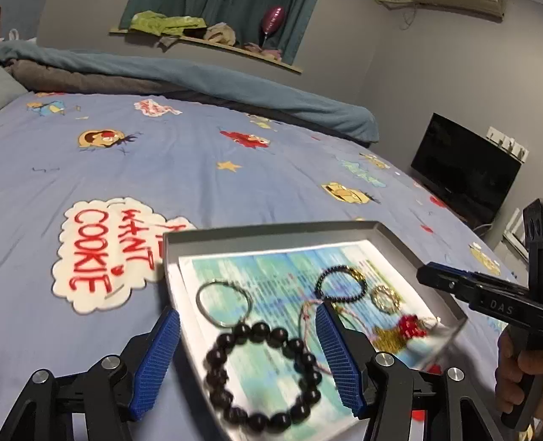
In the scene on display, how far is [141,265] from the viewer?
19.9cm

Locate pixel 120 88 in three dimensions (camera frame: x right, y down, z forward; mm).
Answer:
(-504, -471, 709)

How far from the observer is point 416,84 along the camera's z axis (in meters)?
1.701

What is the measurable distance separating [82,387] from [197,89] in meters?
0.999

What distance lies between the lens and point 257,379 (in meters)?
0.154

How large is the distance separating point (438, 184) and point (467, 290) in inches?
62.72

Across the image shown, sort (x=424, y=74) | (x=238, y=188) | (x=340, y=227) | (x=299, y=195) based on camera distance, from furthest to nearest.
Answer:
(x=424, y=74)
(x=299, y=195)
(x=238, y=188)
(x=340, y=227)

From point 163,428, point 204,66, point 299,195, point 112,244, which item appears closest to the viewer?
point 163,428

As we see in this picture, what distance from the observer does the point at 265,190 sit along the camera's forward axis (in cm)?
41.4

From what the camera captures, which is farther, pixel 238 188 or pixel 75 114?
pixel 75 114

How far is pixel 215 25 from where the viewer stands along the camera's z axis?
5.987 feet

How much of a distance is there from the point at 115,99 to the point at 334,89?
6.976ft

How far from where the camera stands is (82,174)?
0.924 feet

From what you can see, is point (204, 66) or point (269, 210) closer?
point (269, 210)

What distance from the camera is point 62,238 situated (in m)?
0.185

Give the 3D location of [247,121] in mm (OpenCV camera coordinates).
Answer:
(-75, -329, 825)

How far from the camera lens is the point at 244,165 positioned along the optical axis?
0.480 m

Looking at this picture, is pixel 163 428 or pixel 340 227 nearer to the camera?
pixel 163 428

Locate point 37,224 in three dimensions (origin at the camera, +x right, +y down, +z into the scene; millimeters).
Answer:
(-231, -3, 183)

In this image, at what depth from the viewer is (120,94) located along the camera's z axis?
0.724 m

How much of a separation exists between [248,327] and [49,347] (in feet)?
0.475

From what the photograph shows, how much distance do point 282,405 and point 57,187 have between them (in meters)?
0.335

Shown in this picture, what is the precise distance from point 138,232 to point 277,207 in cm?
20.1
